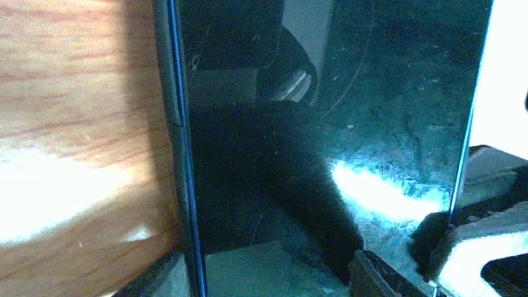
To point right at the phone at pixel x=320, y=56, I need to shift 11 mm to the right and 58 mm up.
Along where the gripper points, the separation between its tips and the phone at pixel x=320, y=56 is 7 mm.
